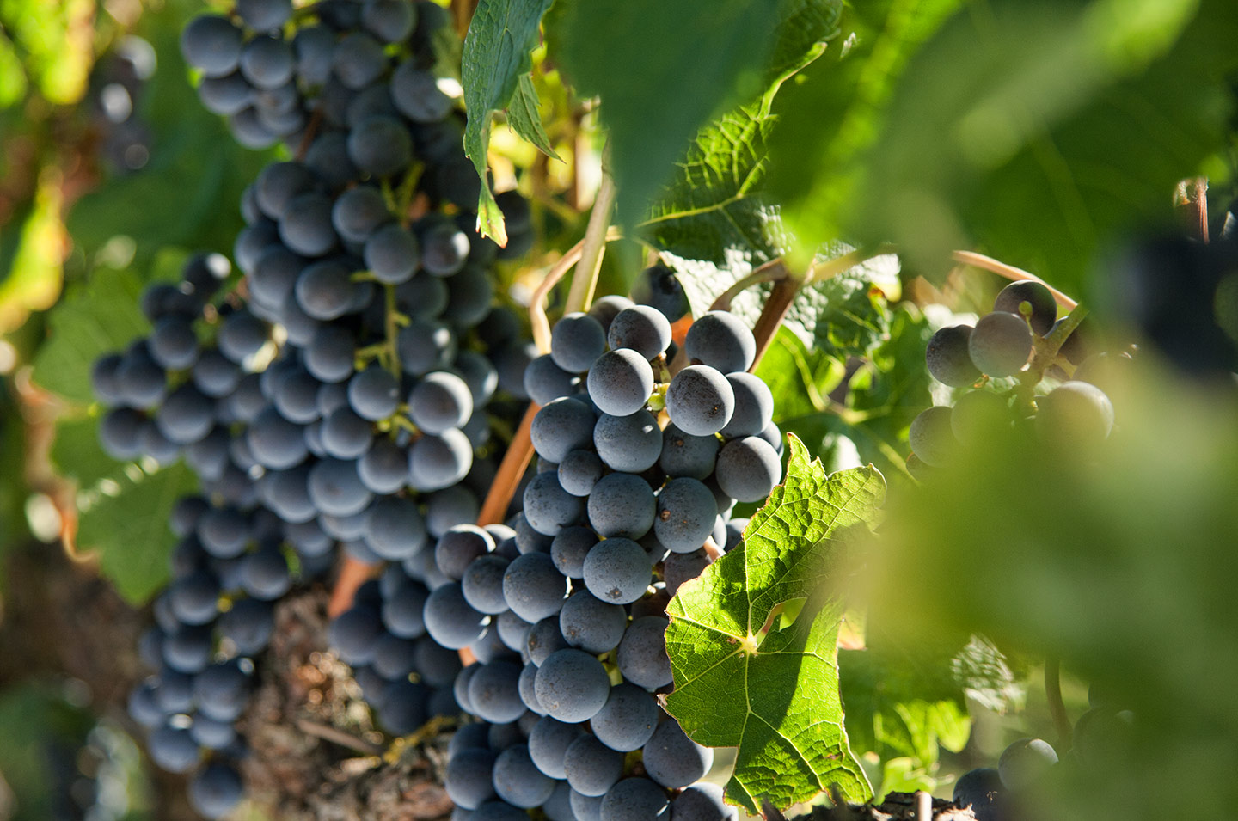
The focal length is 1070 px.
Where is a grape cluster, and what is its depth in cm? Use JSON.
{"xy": [1019, 395], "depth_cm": 19.9}
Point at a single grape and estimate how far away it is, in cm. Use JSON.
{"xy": [1075, 415], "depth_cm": 18.0}
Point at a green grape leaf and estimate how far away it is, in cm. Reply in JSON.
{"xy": [769, 652], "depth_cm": 21.0}
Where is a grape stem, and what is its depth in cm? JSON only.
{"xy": [592, 248], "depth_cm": 24.0}
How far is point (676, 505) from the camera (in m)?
0.208
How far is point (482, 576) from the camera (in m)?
0.230
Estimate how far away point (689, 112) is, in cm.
14.0
